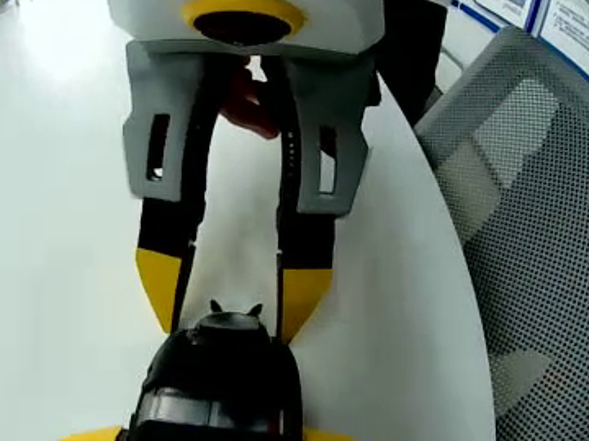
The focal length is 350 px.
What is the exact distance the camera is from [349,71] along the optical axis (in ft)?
0.38

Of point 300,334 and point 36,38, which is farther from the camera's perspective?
point 36,38

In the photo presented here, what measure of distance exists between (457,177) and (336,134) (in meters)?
0.21

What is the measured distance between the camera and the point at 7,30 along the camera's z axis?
20.18 inches

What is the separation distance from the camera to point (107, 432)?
0.08m

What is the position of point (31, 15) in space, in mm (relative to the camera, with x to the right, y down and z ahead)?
(-596, -566, 581)

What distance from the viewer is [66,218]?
0.640 feet

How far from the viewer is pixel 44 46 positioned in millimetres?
407

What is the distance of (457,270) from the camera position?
23.7 centimetres

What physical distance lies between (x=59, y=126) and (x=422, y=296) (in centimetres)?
32.8

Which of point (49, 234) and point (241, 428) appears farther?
point (49, 234)

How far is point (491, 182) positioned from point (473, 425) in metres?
0.19

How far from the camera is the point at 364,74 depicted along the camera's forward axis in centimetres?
11.6

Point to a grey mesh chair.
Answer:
(555,201)

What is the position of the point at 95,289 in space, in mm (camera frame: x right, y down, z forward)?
(-110, 36, 169)

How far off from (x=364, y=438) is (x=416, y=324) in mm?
78

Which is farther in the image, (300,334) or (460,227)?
(460,227)

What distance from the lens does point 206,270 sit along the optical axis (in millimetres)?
193
